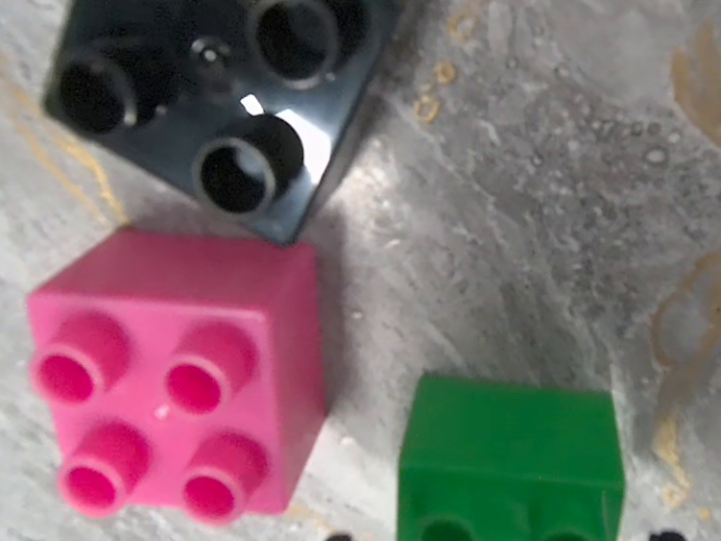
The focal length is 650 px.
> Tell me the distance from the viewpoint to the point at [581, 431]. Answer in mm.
93 mm
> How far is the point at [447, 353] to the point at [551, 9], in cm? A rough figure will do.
5 cm
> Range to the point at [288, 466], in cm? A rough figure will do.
10 cm
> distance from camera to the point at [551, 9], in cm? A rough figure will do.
8 cm
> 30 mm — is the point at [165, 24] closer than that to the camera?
no
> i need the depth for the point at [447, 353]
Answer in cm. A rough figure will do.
11 cm
